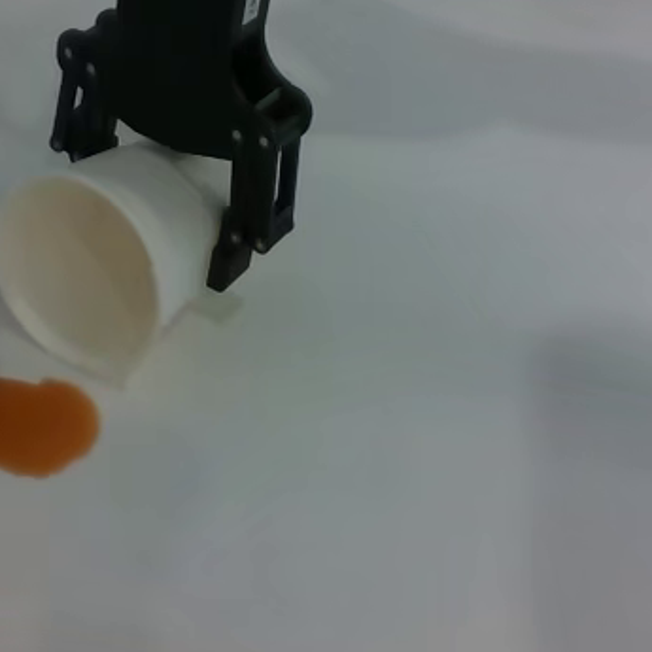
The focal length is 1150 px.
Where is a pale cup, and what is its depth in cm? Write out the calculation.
Location: (74, 269)
Opposite edges: (24, 330), (184, 170)
Apparent span = √((184 − 24)² + (330 − 170)²) = 226 px
Physical span ≈ 8.1 cm
Depth = focal length × physical span / apparent span = 1150 × 8.1 / 226 = 41.2 cm
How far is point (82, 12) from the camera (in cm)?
57.7
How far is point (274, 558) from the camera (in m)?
0.355
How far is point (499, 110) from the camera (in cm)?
55.5
